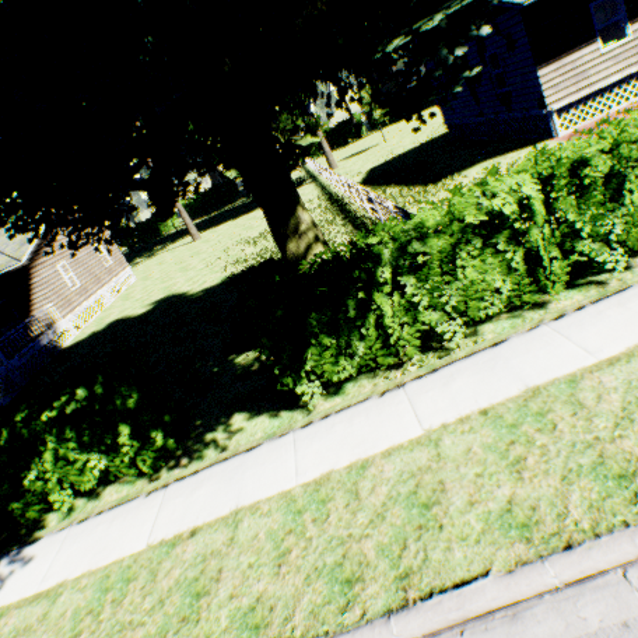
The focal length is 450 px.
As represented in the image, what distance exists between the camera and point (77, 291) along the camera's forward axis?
2412 centimetres

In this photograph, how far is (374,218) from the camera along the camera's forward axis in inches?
652

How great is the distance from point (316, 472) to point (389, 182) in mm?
18112

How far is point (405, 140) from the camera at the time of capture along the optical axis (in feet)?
113

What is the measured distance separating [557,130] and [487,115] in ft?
15.3

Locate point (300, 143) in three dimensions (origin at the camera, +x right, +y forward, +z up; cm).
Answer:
(-160, 3500, 1428)

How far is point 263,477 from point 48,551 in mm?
3755

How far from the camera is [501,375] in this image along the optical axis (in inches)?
241

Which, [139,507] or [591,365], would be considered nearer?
[591,365]

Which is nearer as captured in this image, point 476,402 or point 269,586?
point 269,586

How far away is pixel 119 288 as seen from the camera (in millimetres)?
31406

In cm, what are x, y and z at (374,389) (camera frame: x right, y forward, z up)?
(82, 705, -105)

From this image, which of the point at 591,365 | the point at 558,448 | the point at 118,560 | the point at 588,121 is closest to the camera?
the point at 558,448

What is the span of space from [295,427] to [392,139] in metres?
37.6

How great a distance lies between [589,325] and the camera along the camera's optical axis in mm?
6240

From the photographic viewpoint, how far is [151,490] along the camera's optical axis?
23.9 ft

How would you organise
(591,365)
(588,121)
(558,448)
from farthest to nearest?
(588,121)
(591,365)
(558,448)

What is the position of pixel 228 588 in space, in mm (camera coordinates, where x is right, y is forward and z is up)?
(-990, 5032, -2862)

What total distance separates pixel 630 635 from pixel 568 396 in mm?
2401

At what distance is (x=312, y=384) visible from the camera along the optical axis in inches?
287

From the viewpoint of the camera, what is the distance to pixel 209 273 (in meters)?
21.7

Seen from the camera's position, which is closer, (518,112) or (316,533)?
(316,533)

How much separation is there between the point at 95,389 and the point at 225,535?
3.08 m
